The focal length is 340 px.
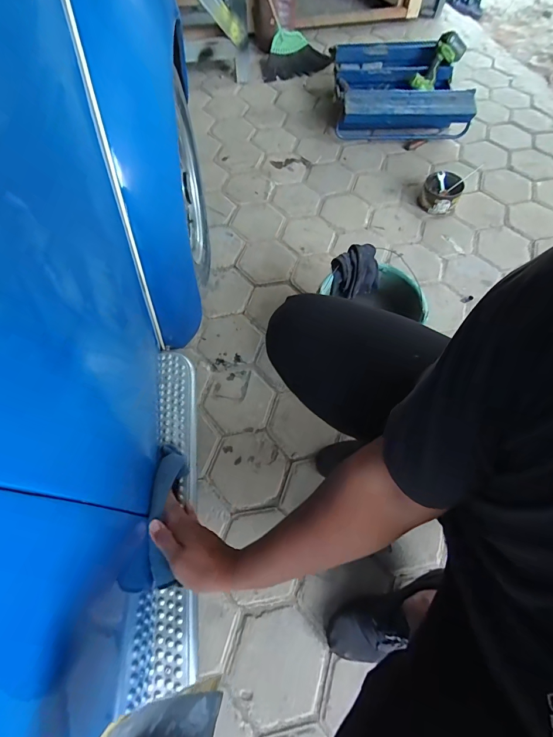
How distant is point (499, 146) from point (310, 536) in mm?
1765

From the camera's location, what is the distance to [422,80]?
4.789 feet

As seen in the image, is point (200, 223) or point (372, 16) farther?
point (372, 16)

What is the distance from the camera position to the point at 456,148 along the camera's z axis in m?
1.455

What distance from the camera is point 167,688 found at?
522 millimetres

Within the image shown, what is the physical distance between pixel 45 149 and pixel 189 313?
0.447 meters

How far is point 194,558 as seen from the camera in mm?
479

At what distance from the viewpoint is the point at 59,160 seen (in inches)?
14.69

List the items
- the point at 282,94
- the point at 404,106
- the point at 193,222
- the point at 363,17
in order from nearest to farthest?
the point at 193,222
the point at 404,106
the point at 282,94
the point at 363,17

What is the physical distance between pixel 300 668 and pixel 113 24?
1.247m

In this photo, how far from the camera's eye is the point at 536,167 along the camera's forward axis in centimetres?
138.5

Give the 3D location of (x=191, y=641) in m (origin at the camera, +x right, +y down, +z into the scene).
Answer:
(-0.137, 0.441, 0.555)

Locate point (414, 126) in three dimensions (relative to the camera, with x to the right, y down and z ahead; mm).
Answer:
(573, -1003, 1423)

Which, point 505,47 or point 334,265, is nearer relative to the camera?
point 334,265

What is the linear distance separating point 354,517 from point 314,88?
202.4 centimetres

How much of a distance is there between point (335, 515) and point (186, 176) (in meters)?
0.952

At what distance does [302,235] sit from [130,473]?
1.036m

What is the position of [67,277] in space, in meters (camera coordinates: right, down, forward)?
(-0.205, -0.089, 0.336)

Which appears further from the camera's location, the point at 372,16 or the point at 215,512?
the point at 372,16

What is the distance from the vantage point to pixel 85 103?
17.47 inches

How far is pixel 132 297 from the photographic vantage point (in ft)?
1.768

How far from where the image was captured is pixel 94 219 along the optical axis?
1.409 ft

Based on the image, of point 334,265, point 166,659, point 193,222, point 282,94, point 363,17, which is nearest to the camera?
point 166,659
